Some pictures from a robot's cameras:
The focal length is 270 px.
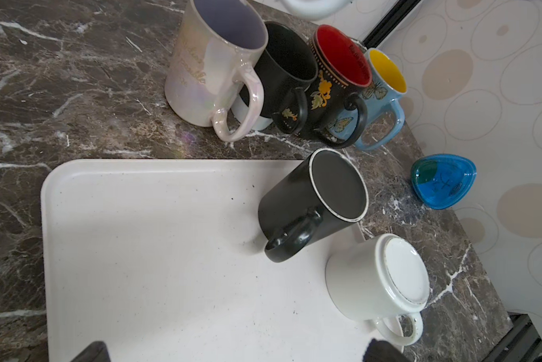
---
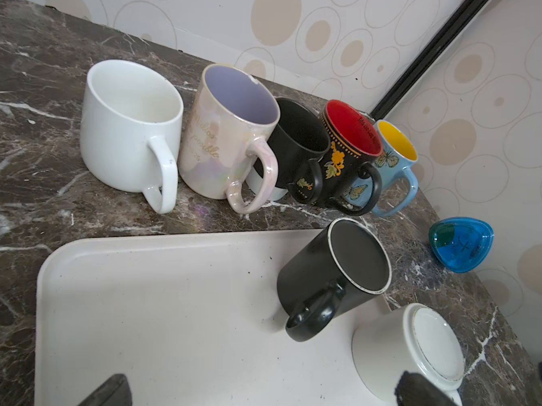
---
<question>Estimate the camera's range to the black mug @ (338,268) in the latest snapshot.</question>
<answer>24.2 centimeters</answer>
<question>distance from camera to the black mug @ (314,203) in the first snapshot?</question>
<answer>25.6 centimeters</answer>
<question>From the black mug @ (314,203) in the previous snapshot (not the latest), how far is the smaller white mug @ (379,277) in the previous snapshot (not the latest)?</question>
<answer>10.4 centimeters</answer>
